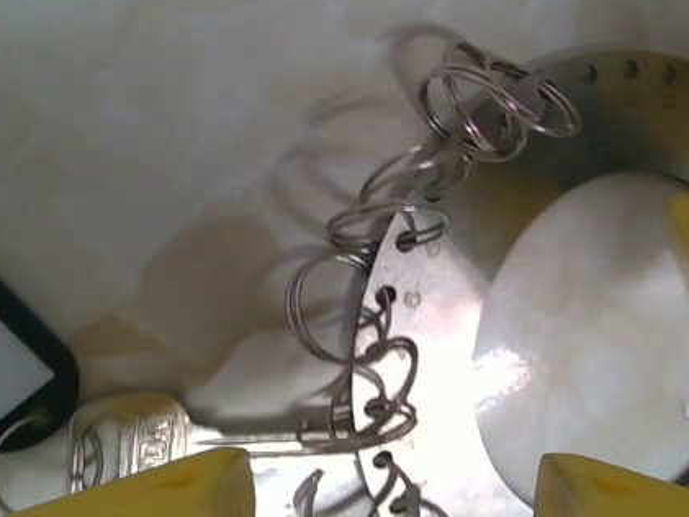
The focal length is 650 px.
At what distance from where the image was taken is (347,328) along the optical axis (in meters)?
0.129

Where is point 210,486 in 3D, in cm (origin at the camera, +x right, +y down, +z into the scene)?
(-1.6, 2.8, 8.0)

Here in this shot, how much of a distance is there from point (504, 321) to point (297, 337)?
47mm

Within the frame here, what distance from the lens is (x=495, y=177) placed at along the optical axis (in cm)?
13.5

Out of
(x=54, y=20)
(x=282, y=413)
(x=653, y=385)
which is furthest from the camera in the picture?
(x=653, y=385)

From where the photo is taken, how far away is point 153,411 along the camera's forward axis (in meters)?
0.119

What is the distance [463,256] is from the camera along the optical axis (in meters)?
0.135

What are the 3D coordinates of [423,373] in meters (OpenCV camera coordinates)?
(0.017, 0.024, 0.135)

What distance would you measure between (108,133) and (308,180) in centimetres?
3.6

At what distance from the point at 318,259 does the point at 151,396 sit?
39 mm

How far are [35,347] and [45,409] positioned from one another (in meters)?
0.011

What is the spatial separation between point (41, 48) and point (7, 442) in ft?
0.215

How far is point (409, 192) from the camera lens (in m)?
0.130

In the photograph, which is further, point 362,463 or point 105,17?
point 362,463

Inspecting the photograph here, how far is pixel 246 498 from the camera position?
0.093m

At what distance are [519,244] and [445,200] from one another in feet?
0.068

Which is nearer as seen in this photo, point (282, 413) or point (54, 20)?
point (54, 20)

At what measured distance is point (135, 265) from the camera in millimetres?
116

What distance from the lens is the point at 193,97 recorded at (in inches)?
4.53

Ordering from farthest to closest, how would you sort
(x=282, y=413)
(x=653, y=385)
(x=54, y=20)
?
1. (x=653, y=385)
2. (x=282, y=413)
3. (x=54, y=20)

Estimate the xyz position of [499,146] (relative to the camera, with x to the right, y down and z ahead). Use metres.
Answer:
(0.033, -0.024, 0.134)

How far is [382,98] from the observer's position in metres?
0.125

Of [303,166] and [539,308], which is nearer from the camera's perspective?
[303,166]
